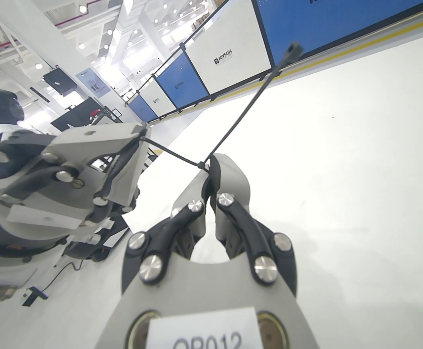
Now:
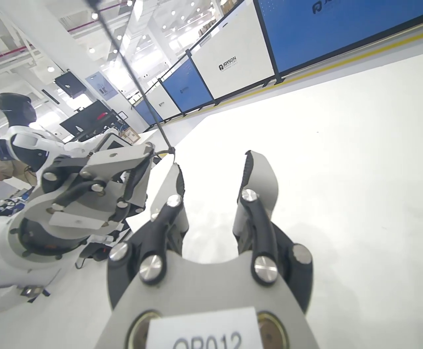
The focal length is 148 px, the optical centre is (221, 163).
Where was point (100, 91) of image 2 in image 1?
[92, 88]
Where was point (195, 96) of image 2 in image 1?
[191, 92]
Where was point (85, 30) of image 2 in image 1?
[74, 24]
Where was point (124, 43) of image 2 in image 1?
[115, 38]
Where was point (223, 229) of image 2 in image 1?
hidden
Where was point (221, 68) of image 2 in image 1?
[217, 62]
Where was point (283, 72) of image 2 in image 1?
[279, 65]
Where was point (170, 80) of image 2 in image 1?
[164, 75]
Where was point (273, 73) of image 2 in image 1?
[269, 66]
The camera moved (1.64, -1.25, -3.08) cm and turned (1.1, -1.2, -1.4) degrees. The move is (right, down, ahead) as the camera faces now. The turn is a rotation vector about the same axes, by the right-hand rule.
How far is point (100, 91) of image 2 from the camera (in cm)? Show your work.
Same point in image 1: (92, 88)
Lens distortion: small
With the camera's turn undone = (92, 88) rotated by (-1.1, 1.2, 1.4) degrees = (100, 90)
Disparity in y = 90 - 91 = -1 px, too small to triangulate
Depth by eye ≈ 307.0 cm
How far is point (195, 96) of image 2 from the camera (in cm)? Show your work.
Same point in image 1: (191, 92)
Lens distortion: small
With the camera's turn undone = (191, 92) rotated by (-1.1, 1.2, 1.4) degrees = (196, 95)
Disparity in x = 196 - 195 = 1 px, too small to triangulate
Depth by eye ≈ 301.3 cm
